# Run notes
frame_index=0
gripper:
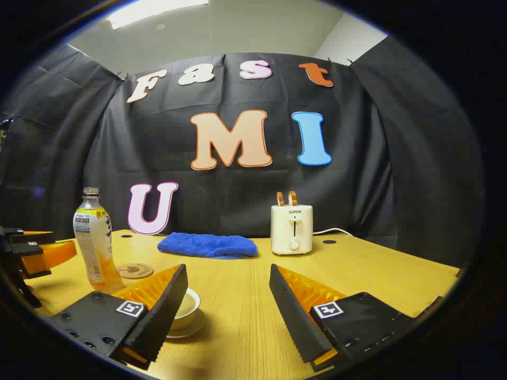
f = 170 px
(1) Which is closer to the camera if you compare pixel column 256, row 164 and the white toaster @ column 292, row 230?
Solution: white toaster @ column 292, row 230
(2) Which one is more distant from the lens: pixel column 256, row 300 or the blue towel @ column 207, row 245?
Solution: blue towel @ column 207, row 245
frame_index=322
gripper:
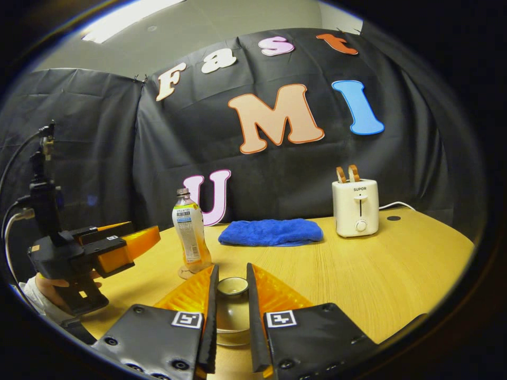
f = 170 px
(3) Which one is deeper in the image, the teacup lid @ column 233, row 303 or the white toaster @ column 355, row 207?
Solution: white toaster
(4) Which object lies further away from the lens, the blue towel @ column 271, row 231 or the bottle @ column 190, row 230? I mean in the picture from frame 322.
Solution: blue towel
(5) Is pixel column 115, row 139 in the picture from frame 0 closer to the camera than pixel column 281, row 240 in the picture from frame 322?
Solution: No.
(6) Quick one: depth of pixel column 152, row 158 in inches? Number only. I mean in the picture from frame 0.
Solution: 30.5
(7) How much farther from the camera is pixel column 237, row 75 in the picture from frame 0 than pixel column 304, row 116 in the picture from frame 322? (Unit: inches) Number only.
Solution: 7.9
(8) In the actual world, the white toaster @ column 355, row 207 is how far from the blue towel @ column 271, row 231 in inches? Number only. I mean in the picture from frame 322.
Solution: 10.5
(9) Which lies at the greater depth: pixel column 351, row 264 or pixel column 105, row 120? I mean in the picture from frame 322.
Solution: pixel column 105, row 120
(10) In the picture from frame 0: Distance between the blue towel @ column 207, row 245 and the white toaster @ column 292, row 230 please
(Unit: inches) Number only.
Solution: 10.6
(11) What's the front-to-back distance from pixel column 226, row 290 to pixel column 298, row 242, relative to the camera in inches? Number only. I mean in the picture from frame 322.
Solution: 13.0
